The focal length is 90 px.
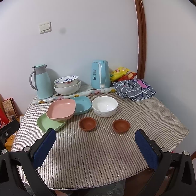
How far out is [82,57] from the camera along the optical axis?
660 millimetres

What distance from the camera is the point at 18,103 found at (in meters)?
0.652

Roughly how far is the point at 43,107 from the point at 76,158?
1.313 ft

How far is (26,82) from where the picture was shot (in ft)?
1.992

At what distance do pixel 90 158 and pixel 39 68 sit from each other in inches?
23.16

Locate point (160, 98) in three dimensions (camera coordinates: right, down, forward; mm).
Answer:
(521, -2, 645)

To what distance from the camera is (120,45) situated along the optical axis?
2.251 ft

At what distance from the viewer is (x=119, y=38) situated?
65.3 cm

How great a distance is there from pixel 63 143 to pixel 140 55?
2.939 ft

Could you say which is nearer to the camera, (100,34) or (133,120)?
(133,120)

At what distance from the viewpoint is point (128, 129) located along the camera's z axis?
13.09 inches

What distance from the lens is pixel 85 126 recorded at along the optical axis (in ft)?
1.248

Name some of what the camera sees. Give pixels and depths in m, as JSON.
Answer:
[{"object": "blue thermos", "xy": [43, 82], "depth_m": 0.543}, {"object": "green plate", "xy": [48, 123], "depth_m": 0.394}, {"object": "striped cloth", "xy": [93, 150], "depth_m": 0.289}, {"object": "white bowl", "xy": [104, 106], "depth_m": 0.477}, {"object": "pink square plate", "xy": [61, 111], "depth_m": 0.431}, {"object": "blue kettle", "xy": [100, 75], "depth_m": 0.606}]

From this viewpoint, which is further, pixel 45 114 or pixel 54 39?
pixel 54 39

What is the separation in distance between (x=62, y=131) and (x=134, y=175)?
0.332 m

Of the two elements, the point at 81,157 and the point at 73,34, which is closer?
the point at 81,157

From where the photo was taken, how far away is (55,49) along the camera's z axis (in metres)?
0.569

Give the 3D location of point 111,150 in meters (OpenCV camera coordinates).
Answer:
(0.051, 0.184, 0.289)
